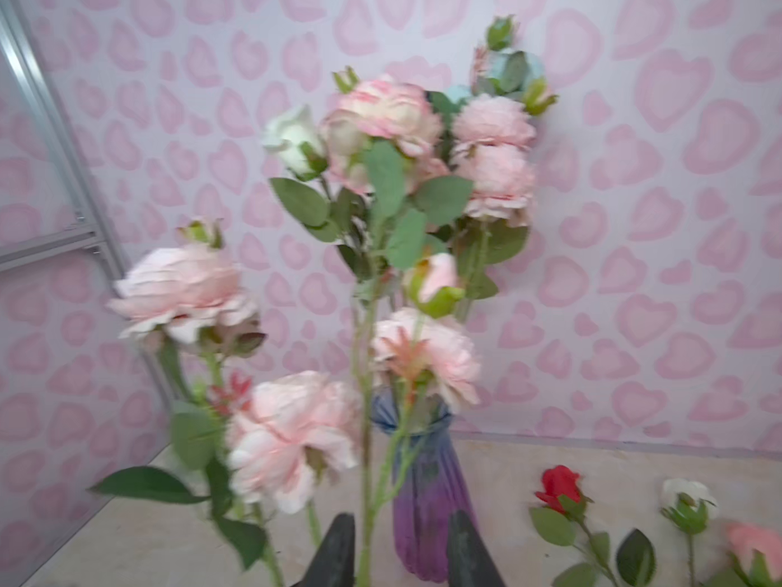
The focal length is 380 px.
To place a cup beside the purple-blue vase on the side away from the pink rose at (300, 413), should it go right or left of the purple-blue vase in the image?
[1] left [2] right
2
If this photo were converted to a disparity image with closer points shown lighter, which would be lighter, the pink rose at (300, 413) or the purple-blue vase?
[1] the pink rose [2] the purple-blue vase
1
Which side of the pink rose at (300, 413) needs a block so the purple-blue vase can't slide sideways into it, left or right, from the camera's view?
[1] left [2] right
2
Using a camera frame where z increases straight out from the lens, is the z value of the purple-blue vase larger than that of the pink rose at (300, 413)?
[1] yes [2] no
1
